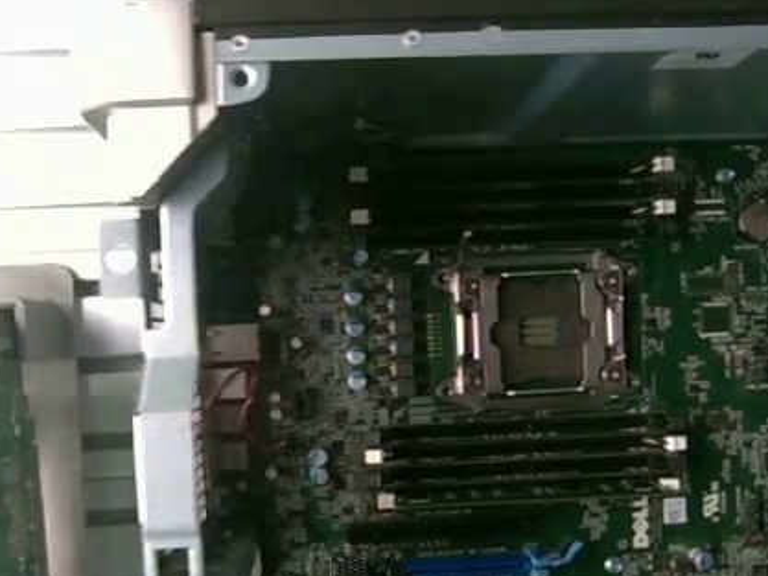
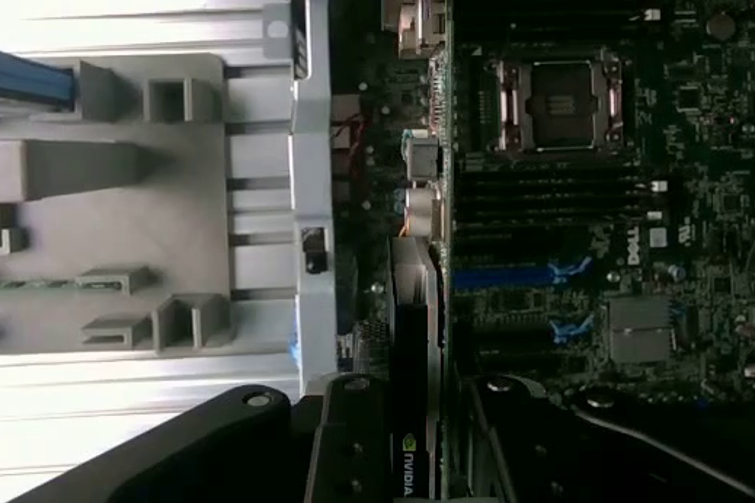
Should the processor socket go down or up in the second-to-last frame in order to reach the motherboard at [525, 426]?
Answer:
down
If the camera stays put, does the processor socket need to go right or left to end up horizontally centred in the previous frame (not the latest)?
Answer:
left
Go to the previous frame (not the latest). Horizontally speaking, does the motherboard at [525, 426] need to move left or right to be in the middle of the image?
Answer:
left
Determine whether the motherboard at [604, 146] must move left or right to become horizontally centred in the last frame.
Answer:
left
